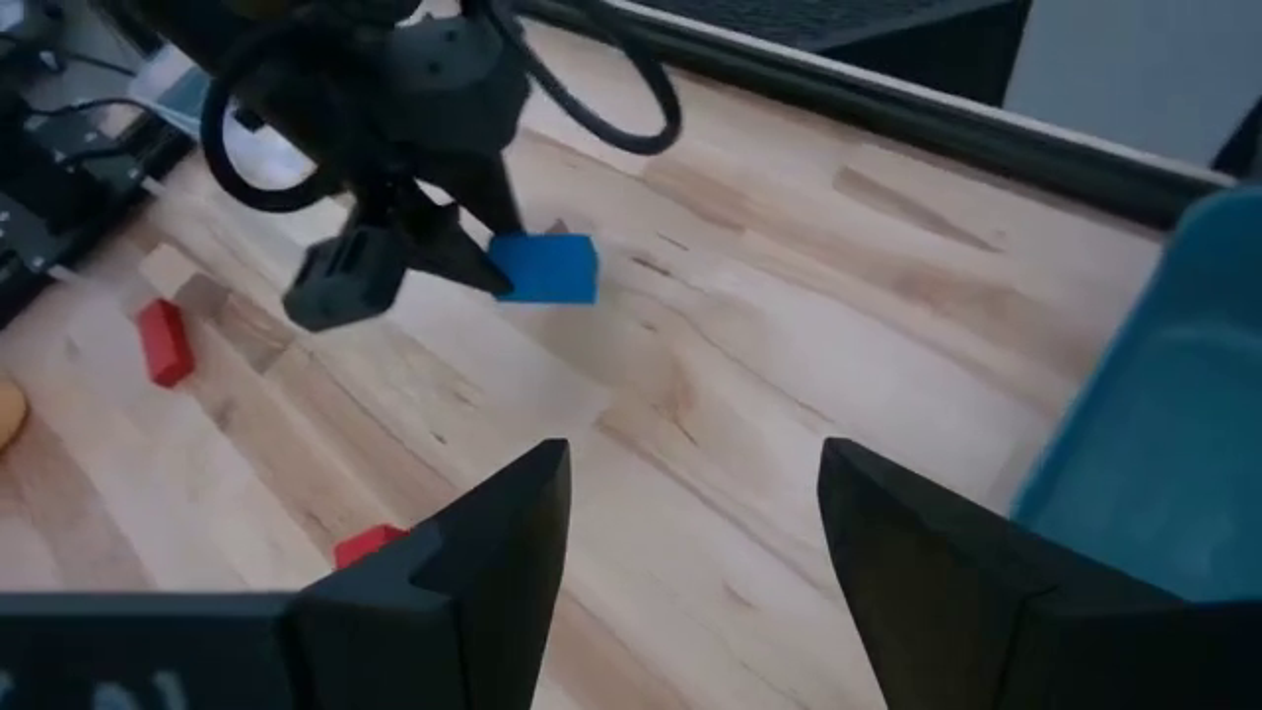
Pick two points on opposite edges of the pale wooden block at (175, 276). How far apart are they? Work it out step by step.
Physical size ≈ 6.7 cm
Edges: (150, 255), (216, 311)
Size in pixels = √((216 − 150)² + (311 − 255)²) = 87 px
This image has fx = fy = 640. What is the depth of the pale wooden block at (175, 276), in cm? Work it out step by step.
Depth = focal length × physical size ÷ size in pixels = 640 × 6.7 ÷ 87 = 49.3 cm
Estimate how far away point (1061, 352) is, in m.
0.309
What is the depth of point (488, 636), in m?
0.066
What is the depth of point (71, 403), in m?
0.494
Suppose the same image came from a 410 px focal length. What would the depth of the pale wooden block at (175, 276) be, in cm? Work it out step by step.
Depth = focal length × physical size ÷ size in pixels = 410 × 6.7 ÷ 87 = 31.6 cm
